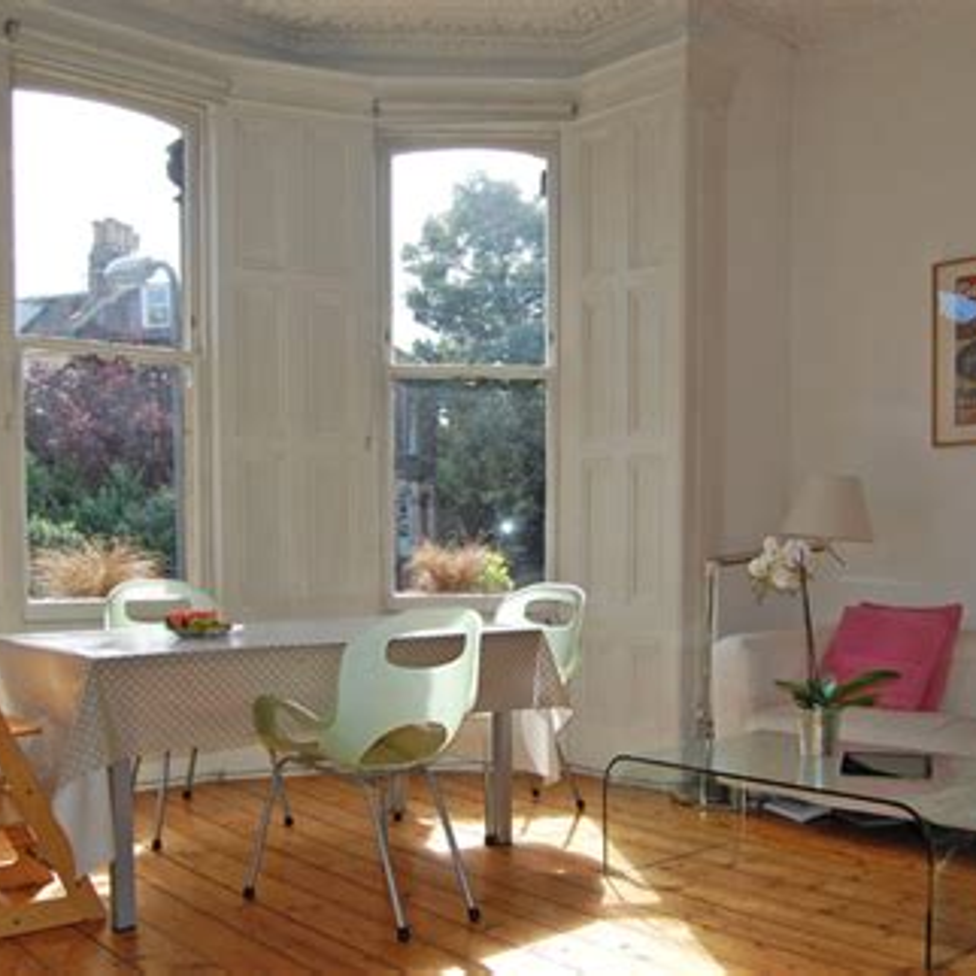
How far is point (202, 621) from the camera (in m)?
3.468
